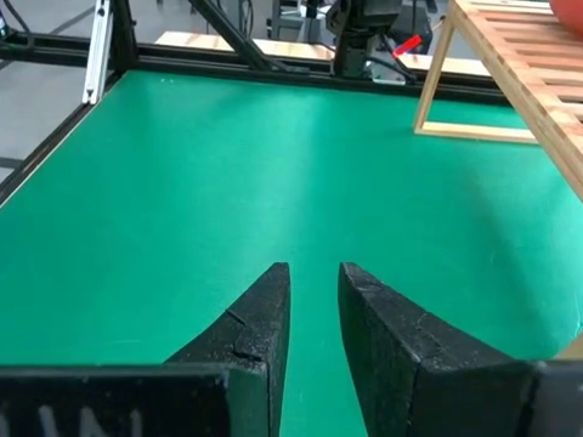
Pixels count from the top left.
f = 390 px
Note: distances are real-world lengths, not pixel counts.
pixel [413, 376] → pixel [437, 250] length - 35.3 centimetres.
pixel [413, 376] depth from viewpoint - 6.3 centimetres.
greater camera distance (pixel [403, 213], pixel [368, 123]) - Pixel [368, 123].
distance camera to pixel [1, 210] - 39.6 centimetres.
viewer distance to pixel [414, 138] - 54.2 centimetres.
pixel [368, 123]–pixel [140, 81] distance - 36.3 centimetres.
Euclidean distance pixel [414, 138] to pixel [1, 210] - 49.5 centimetres.
